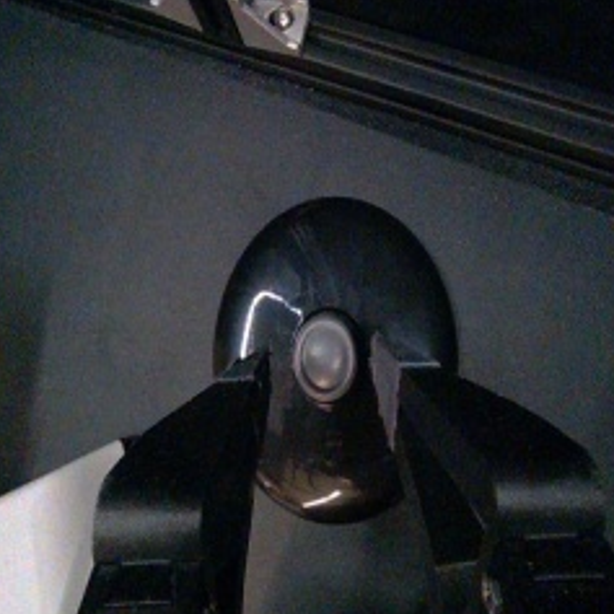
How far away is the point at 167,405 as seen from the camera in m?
0.239

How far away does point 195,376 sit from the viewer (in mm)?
237

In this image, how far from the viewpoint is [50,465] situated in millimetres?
250

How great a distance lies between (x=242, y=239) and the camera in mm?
237
